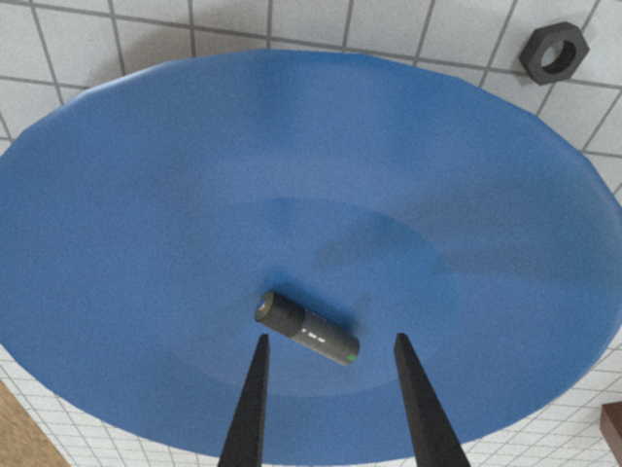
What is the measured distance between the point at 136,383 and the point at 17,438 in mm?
2272

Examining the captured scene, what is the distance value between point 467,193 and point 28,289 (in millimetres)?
161

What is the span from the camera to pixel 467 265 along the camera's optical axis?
0.15m

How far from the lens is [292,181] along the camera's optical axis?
12.3 centimetres

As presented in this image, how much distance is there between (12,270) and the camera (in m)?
0.13

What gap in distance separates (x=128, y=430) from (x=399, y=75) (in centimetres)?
22.8

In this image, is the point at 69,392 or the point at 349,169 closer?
the point at 349,169

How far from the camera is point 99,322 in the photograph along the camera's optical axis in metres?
0.17

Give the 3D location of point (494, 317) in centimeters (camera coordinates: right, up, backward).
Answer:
(8.0, -3.7, -16.4)

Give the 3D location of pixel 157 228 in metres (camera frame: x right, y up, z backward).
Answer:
(-0.056, 0.002, -0.138)

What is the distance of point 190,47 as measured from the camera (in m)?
0.10

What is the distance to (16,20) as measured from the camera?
100 mm

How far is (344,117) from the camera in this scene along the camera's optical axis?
3.81 inches

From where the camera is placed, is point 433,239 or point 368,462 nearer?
point 433,239

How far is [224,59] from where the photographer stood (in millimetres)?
82

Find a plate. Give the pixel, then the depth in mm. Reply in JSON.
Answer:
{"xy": [317, 222], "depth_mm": 137}

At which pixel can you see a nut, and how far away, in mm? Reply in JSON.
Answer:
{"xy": [565, 58], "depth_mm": 100}

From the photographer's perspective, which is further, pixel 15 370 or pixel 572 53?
pixel 15 370

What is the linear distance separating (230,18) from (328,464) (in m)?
0.25

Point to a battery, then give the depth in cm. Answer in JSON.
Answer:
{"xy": [306, 328], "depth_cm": 15.9}
